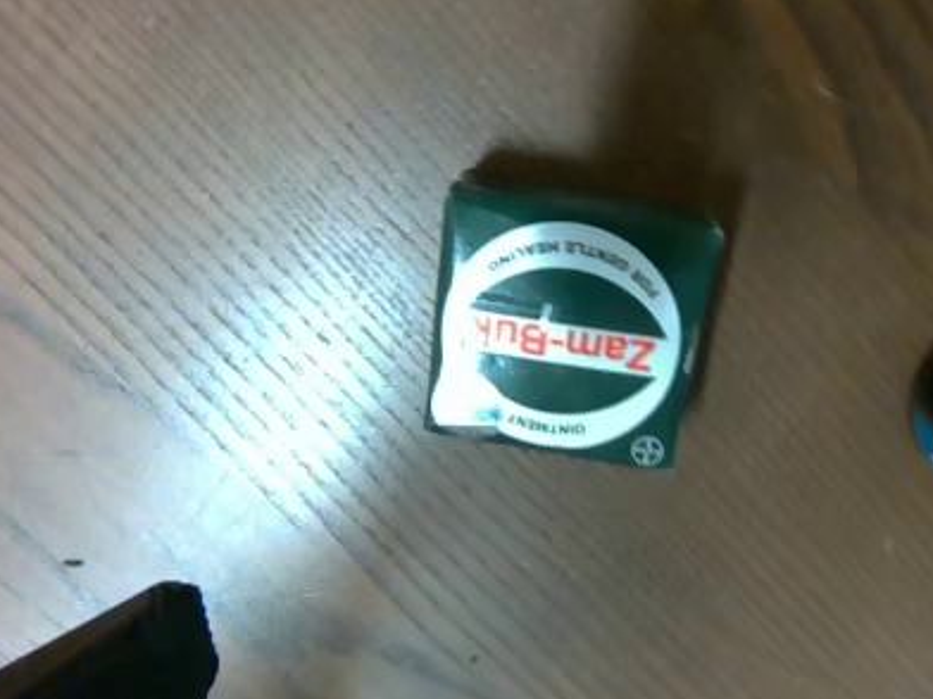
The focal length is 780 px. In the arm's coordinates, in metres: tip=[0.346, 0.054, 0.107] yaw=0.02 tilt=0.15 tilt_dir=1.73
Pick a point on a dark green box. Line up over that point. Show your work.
Dark green box: pixel (577, 286)
Going straight down, the gripper lands at: (563, 369)
Error right in the picture ≈ 0.002 m
Error up in the picture ≈ 0.020 m
Picture right, in the arm's axes = (cos(yaw), sin(yaw)) = (cos(0.02), sin(0.02)) = (1.000, 0.020)
Picture up, in the arm's axes = (-sin(yaw), cos(yaw)) = (-0.020, 1.000)
Move = error right × picture right + error up × picture up = 0.002 × (1.000, 0.020) + 0.020 × (-0.020, 1.000) = (0.002, 0.020) m
New position = tip + move = (0.346, 0.054) + (0.002, 0.020) = (0.348, 0.074) m
Distance to move = √(0.002² + 0.020²) = 0.02010 m
Lined up to begin with (within 0.02 m)? 0.02010 ≥ 0.02, so no
